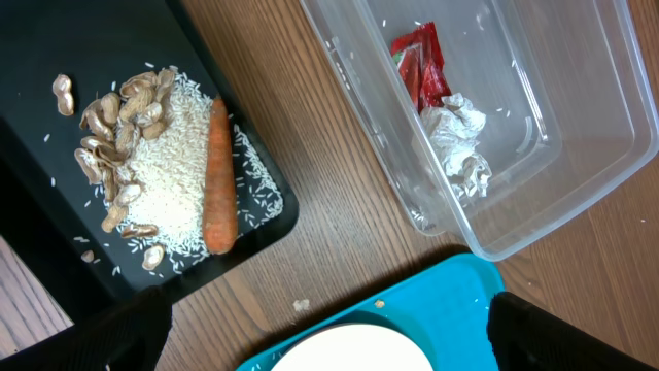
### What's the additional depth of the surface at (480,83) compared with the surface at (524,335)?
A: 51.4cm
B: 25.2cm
B: 25.2cm

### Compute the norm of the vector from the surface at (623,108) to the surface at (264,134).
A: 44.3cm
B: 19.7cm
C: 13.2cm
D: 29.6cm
D: 29.6cm

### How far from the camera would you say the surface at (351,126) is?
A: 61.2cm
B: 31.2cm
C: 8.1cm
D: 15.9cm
B: 31.2cm

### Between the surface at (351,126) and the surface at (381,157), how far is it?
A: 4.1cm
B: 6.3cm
A: 4.1cm

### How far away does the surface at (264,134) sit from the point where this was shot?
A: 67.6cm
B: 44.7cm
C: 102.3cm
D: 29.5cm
D: 29.5cm

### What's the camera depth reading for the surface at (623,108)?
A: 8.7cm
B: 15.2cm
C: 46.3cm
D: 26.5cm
D: 26.5cm

